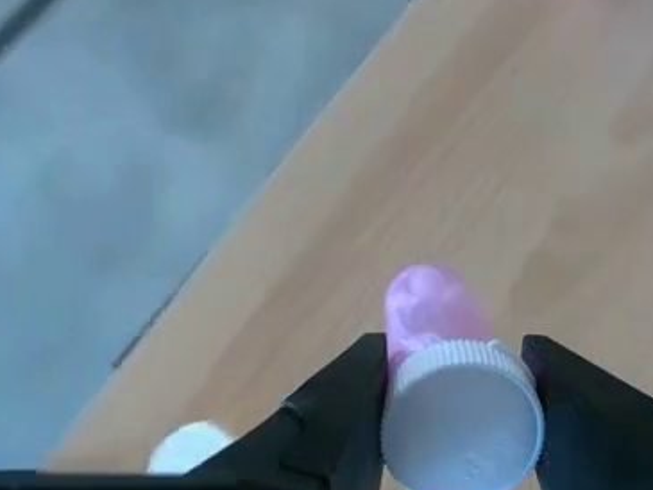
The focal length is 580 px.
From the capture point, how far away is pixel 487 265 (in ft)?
0.789

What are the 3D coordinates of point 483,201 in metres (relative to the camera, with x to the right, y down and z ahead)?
(0.070, -0.019, 0.250)

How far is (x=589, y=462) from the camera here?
0.234ft

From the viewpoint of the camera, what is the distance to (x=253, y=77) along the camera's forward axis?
1471 millimetres

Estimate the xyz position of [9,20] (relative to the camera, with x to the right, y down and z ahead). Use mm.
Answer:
(-814, -584, 1652)

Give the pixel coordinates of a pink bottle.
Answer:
(430, 315)

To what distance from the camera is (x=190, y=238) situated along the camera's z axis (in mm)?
1351

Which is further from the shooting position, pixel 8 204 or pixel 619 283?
pixel 8 204

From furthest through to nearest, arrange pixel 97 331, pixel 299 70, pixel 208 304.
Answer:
pixel 299 70
pixel 97 331
pixel 208 304

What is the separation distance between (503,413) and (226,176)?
134.1cm

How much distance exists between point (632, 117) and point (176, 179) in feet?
4.126

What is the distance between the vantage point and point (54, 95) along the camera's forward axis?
154.9cm

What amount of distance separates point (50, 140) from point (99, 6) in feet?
1.306

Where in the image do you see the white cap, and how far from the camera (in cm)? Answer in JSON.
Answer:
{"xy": [458, 422], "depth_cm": 8.5}

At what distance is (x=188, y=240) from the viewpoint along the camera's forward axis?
135.0 cm

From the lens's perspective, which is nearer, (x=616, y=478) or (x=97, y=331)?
(x=616, y=478)

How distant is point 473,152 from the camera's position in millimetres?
258

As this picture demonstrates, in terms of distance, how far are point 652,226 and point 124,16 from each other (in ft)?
5.326

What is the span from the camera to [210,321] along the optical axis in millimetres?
253
